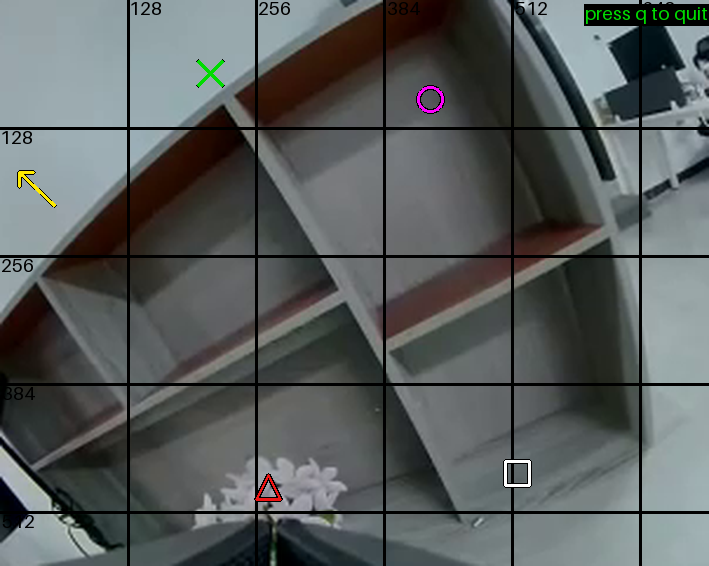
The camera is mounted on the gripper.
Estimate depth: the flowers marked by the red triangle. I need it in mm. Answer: Roughly 380 millimetres
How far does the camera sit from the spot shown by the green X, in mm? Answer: Roughly 431 millimetres
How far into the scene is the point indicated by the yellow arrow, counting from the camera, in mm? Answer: Roughly 451 millimetres
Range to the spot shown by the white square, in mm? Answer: Roughly 430 millimetres
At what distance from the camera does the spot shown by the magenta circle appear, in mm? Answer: Roughly 433 millimetres
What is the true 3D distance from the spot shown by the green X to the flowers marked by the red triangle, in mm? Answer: Roughly 547 millimetres
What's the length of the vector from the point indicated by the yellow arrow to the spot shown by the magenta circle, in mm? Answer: Roughly 657 millimetres
